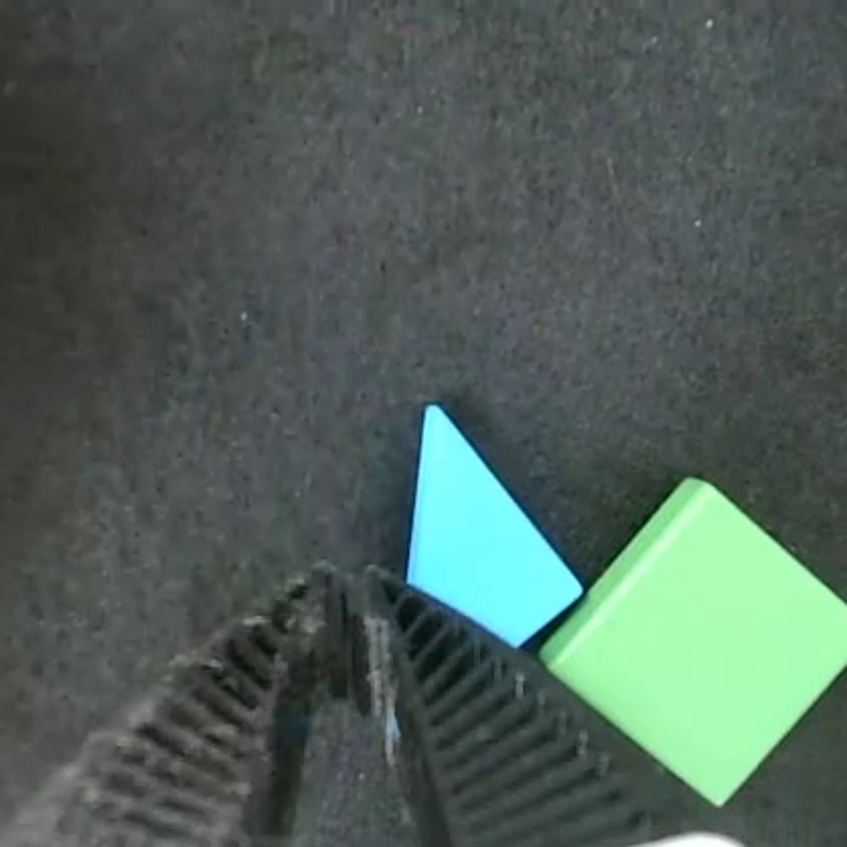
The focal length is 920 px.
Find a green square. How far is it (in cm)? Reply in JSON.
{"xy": [706, 639], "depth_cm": 13.6}
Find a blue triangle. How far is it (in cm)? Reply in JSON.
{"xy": [481, 556], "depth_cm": 13.2}
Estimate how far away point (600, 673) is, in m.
0.14
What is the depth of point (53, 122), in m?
0.13
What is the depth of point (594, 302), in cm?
13.6
